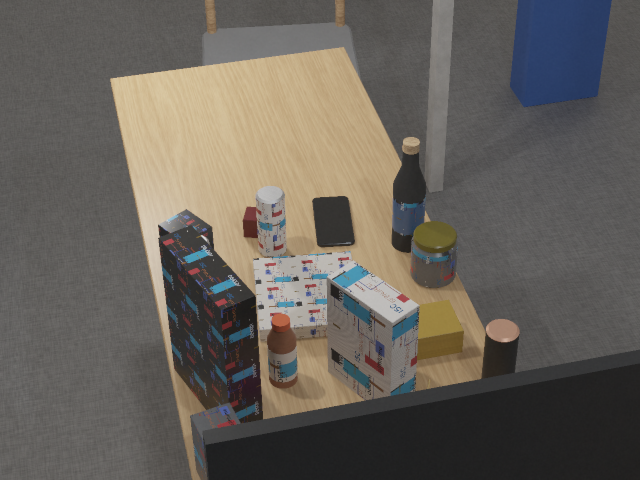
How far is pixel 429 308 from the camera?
2154 mm

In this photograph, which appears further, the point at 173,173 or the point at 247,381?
the point at 173,173

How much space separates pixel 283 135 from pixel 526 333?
105.5cm

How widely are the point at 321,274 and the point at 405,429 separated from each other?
92.3cm

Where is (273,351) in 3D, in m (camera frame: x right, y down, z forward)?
(-0.075, 0.180, 2.034)

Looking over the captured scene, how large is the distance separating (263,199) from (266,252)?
0.119 meters

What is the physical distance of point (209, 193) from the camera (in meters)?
2.502

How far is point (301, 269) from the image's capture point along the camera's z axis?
2.273m

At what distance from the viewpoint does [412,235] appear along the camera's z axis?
7.627ft

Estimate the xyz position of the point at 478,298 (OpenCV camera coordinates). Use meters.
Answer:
(0.438, 0.162, 3.470)

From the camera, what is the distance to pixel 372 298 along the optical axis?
1.935m

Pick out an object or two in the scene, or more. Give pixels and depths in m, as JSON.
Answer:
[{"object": "can", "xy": [500, 348], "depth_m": 1.984}]

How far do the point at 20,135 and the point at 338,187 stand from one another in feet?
6.294

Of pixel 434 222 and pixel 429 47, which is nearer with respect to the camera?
pixel 434 222

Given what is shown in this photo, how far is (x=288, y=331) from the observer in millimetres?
2022

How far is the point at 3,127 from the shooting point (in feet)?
13.638

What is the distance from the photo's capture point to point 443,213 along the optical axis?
3.767 m

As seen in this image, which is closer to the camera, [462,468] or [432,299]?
[462,468]
